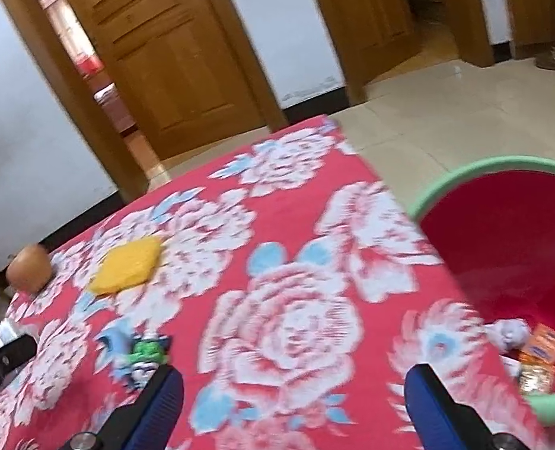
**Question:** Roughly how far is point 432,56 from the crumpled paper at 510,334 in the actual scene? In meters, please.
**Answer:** About 2.345 m apart.

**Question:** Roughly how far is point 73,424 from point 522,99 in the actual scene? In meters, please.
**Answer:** About 1.925 m apart.

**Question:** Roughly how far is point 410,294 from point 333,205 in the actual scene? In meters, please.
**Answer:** About 0.121 m apart.

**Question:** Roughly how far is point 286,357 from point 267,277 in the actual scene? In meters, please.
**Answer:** About 0.075 m apart.

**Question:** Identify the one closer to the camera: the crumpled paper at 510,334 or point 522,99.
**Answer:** Pretty sure it's the crumpled paper at 510,334.

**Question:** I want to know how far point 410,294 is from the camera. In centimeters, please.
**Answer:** Estimated at 21.2 cm.

